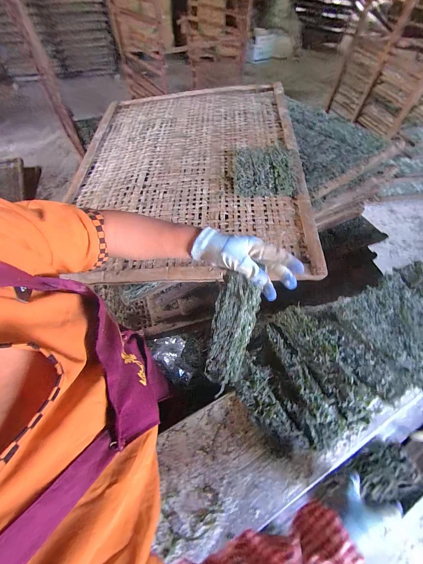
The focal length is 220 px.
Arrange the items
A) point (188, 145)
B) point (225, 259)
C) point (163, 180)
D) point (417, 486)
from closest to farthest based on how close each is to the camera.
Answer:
point (225, 259) → point (417, 486) → point (163, 180) → point (188, 145)

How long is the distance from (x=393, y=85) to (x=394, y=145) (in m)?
1.402

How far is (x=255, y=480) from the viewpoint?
0.439 m

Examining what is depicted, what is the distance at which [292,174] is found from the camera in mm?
665

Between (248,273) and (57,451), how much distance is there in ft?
0.937

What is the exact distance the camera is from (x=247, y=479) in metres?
0.439

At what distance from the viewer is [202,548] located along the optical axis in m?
0.382

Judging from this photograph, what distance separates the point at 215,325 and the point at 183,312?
0.377m

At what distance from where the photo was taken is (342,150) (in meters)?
0.881

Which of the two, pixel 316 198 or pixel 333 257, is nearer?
pixel 316 198

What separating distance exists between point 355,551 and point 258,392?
23.1cm

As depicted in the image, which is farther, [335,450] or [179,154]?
[179,154]

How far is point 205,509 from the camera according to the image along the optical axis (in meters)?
0.414

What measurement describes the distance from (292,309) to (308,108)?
113.9cm

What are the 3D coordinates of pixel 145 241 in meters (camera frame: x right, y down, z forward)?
(-0.112, -0.069, 0.381)

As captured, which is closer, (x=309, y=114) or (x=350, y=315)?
(x=350, y=315)

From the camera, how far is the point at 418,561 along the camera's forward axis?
39.2cm

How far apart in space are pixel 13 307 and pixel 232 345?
29.8 centimetres

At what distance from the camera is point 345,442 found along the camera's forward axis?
472 millimetres

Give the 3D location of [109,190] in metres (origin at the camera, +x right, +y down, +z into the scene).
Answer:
(-0.346, -0.312, 0.758)

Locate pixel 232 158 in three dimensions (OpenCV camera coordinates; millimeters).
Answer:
(70, -408, 740)

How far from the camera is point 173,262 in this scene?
0.582 m

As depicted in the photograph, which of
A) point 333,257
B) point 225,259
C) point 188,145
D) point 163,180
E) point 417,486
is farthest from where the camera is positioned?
point 333,257
